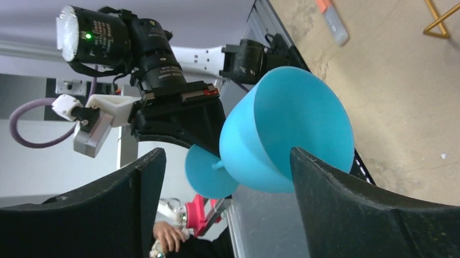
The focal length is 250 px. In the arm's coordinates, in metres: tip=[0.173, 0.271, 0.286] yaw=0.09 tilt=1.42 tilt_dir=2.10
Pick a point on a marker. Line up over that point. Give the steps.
Marker: pixel (323, 0)
Spot straight below the gripper: (261, 151)
Error right in the image ≈ -0.170 m (as if seen from straight overhead; perspective puts the point's pixel right of the landing spot)
Error up in the image ≈ 0.297 m
Image right, in the arm's axes = (cos(yaw), sin(yaw)) = (cos(0.09), sin(0.09)) = (0.996, 0.090)
Image up, in the arm's axes = (-sin(yaw), cos(yaw)) = (-0.090, 0.996)
Move = error right × image right + error up × image up = -0.170 × (0.996, 0.090) + 0.297 × (-0.090, 0.996) = (-0.196, 0.281) m
Target = tip + move = (0.173, 0.271) + (-0.196, 0.281) = (-0.023, 0.552) m
Distance to move = √((-0.196)² + 0.281²) = 0.343 m
Already lined up (within 0.02 m)? 0.343 ≥ 0.02, so no
